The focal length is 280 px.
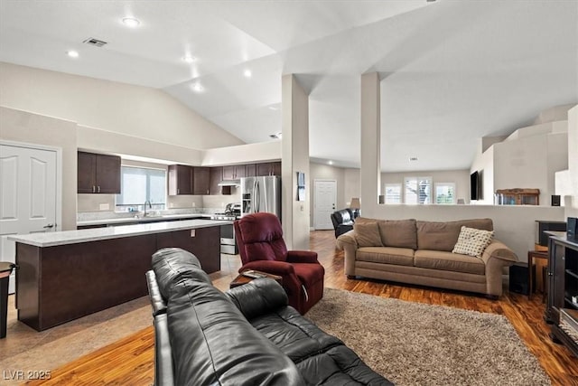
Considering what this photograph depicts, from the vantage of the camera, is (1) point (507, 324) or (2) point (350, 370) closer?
(2) point (350, 370)

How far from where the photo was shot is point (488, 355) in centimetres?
224

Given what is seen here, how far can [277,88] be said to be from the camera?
582 cm

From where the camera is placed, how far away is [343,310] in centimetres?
310

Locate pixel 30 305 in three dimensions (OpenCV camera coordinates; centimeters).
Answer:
(-250, 108, 274)

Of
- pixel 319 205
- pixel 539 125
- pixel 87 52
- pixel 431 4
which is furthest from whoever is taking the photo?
pixel 319 205

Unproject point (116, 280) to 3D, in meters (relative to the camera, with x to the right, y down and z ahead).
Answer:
(-2.01, 1.02, 3.30)

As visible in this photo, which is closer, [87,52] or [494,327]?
[494,327]

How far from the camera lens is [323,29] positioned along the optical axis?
12.6ft

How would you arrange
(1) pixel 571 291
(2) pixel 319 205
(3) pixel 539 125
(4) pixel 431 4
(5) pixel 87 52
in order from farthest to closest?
(2) pixel 319 205 > (3) pixel 539 125 > (5) pixel 87 52 > (4) pixel 431 4 > (1) pixel 571 291

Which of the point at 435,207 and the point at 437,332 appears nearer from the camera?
the point at 437,332

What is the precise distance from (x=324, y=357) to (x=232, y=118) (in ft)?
22.0

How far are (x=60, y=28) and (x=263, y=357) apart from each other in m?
4.62

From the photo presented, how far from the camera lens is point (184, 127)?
7.09 metres

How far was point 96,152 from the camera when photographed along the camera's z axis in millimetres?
5230

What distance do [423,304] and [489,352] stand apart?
3.29 feet

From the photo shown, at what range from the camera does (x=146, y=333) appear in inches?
104

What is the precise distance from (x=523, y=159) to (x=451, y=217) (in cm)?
289

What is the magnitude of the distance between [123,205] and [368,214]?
510cm

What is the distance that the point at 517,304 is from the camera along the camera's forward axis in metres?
3.32

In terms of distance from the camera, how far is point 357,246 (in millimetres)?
4336

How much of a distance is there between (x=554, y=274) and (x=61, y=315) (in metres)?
4.76

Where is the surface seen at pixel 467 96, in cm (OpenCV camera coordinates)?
(342, -185, 545)
